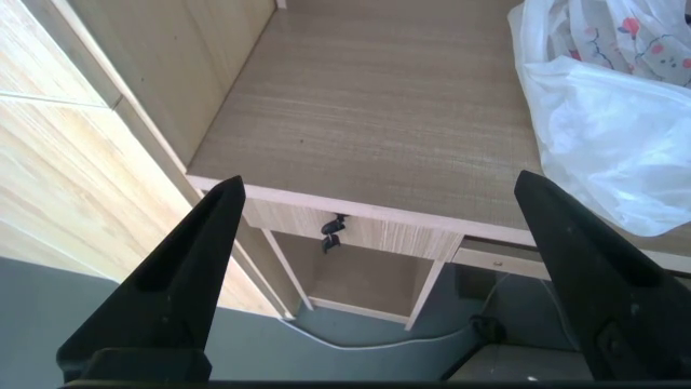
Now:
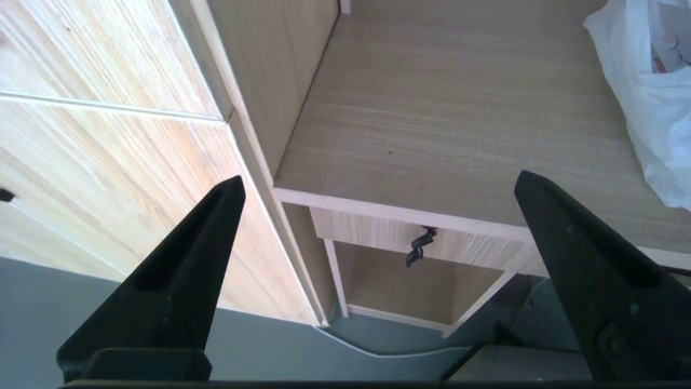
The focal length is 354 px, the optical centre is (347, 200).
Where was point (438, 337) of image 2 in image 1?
[401, 330]
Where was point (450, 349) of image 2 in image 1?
[415, 341]
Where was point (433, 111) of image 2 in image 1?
[350, 102]
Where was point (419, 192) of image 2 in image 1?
[323, 179]
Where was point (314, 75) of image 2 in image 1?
[240, 67]
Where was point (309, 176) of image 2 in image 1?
[221, 164]
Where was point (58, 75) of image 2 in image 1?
out of view
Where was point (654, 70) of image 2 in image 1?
[543, 60]
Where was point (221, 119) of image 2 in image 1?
[107, 106]
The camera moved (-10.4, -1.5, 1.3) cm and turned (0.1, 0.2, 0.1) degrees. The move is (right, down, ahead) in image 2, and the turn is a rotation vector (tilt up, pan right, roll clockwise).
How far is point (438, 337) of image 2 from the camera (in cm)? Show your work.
Same point in image 1: (401, 330)
Lens distortion: small
With the camera's turn undone = (401, 330) rotated by (-0.1, -0.2, -0.1) degrees = (400, 331)
Parallax in x = 400 - 438 = -38 px
Pixels from centre = 400 - 347 = 53 px
Depth = (focal length * move right - pixels from centre * move ahead) / parallax = (354 * (-10.4) - 53 * 1.3) / (-38) = (-3681.6 - 68.9) / (-38) = -3750.5 / (-38) = 98.7 cm
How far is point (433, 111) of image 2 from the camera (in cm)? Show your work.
Same point in image 1: (350, 102)
Lens distortion: small
With the camera's turn undone = (350, 102) rotated by (-0.1, -0.2, -0.1) degrees = (349, 103)
Parallax in x = 349 - 433 = -84 px
Pixels from centre = 349 - 347 = 2 px
Depth = (focal length * move right - pixels from centre * move ahead) / parallax = (354 * (-10.4) - 2 * 1.3) / (-84) = (-3681.6 - 2.6) / (-84) = -3684.2 / (-84) = 43.9 cm
